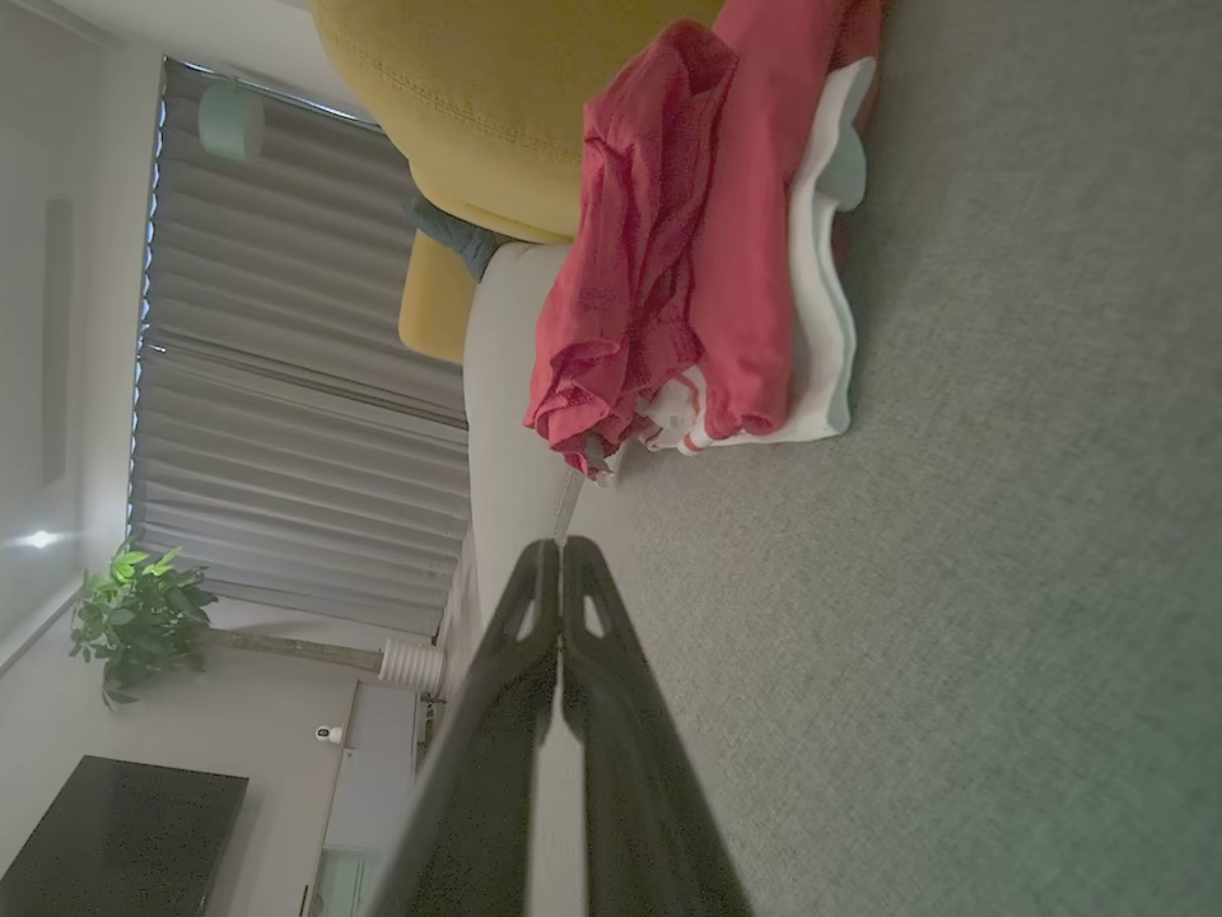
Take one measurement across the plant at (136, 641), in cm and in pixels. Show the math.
Actual size ≈ 75.8 cm
Endpoints: (125, 703), (152, 561)
Size in the image = √((152 − 125)² + (703 − 561)²) = 145 px
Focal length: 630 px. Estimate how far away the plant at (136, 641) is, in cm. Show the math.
Depth = focal length × actual size ÷ size in the image = 630 × 75.8 ÷ 145 = 329.3 cm
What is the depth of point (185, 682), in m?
3.38
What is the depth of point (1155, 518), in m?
0.11
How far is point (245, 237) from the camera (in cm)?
343.4
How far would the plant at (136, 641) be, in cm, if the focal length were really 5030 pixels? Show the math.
Depth = focal length × actual size ÷ size in the image = 5030 × 75.8 ÷ 145 = 2629.5 cm
